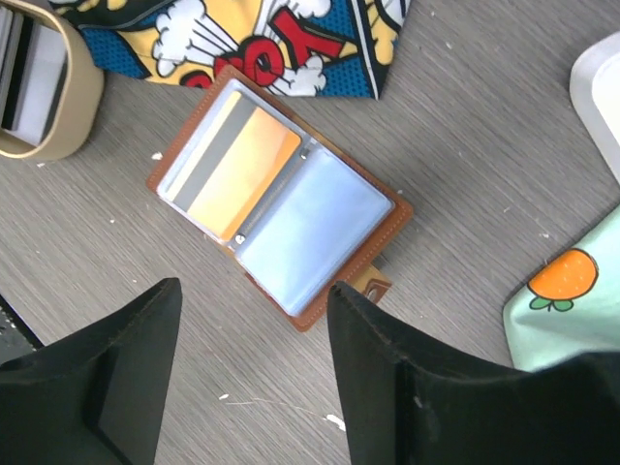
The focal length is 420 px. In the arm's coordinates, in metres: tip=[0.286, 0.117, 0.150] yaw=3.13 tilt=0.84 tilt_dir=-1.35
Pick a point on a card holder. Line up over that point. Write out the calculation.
Card holder: at (280, 194)
Going straight down, the gripper lands at: (300, 254)
Error right in the picture ≈ -0.014 m
Error up in the picture ≈ 0.038 m
Picture right, in the arm's axes = (cos(yaw), sin(yaw)) = (cos(3.13), sin(3.13)) = (-1.000, 0.012)
Picture up, in the arm's axes = (-sin(yaw), cos(yaw)) = (-0.012, -1.000)
Move = error right × picture right + error up × picture up = -0.014 × (-1.000, 0.012) + 0.038 × (-0.012, -1.000) = (0.014, -0.038) m
Target = tip + move = (0.286, 0.117) + (0.014, -0.038) = (0.300, 0.079) m
Distance to move = √(0.014² + (-0.038)²) = 0.040 m
Lined up to begin with (within 0.02 m)? 0.040 ≥ 0.02, so no
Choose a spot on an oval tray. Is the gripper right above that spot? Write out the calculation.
Oval tray: at (81, 97)
Going straight down, the gripper lands at: (300, 254)
Error right in the picture ≈ -0.150 m
Error up in the picture ≈ 0.105 m
Picture right, in the arm's axes = (cos(yaw), sin(yaw)) = (cos(3.13), sin(3.13)) = (-1.000, 0.012)
Picture up, in the arm's axes = (-sin(yaw), cos(yaw)) = (-0.012, -1.000)
Move = error right × picture right + error up × picture up = -0.150 × (-1.000, 0.012) + 0.105 × (-0.012, -1.000) = (0.149, -0.107) m
Target = tip + move = (0.286, 0.117) + (0.149, -0.107) = (0.435, 0.010) m
Distance to move = √(0.149² + (-0.107)²) = 0.183 m
Lined up (within 0.02 m)? 0.183 ≥ 0.02, so no
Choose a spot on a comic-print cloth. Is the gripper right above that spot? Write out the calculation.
Comic-print cloth: at (270, 39)
Going straight down, the gripper lands at: (300, 254)
Error right in the picture ≈ -0.022 m
Error up in the picture ≈ 0.139 m
Picture right, in the arm's axes = (cos(yaw), sin(yaw)) = (cos(3.13), sin(3.13)) = (-1.000, 0.012)
Picture up, in the arm's axes = (-sin(yaw), cos(yaw)) = (-0.012, -1.000)
Move = error right × picture right + error up × picture up = -0.022 × (-1.000, 0.012) + 0.139 × (-0.012, -1.000) = (0.020, -0.139) m
Target = tip + move = (0.286, 0.117) + (0.020, -0.139) = (0.306, -0.022) m
Distance to move = √(0.020² + (-0.139)²) = 0.140 m
Lined up (within 0.02 m)? 0.140 ≥ 0.02, so no
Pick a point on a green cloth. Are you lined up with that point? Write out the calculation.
Green cloth: at (590, 310)
Going straight down, the gripper lands at: (300, 254)
Error right in the picture ≈ 0.164 m
Error up in the picture ≈ -0.029 m
Picture right, in the arm's axes = (cos(yaw), sin(yaw)) = (cos(3.13), sin(3.13)) = (-1.000, 0.012)
Picture up, in the arm's axes = (-sin(yaw), cos(yaw)) = (-0.012, -1.000)
Move = error right × picture right + error up × picture up = 0.164 × (-1.000, 0.012) + (-0.029) × (-0.012, -1.000) = (-0.164, 0.031) m
Target = tip + move = (0.286, 0.117) + (-0.164, 0.031) = (0.122, 0.148) m
Distance to move = √((-0.164)² + 0.031²) = 0.167 m
Lined up (within 0.02 m)? 0.167 ≥ 0.02, so no
